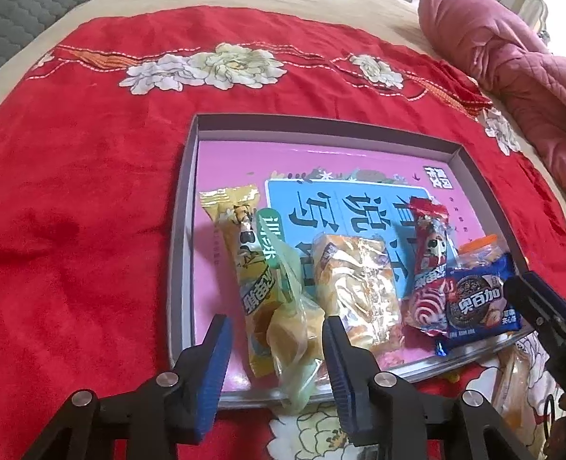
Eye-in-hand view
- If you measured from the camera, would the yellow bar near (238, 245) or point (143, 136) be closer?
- It looks like the yellow bar near (238, 245) is nearer.
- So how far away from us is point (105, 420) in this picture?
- Estimated at 5.7 cm.
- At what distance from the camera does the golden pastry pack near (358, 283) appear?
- Roughly 16.9 cm.
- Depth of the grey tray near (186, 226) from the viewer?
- It's 19.1 cm away.
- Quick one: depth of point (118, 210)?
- I'd say 19.2 cm.
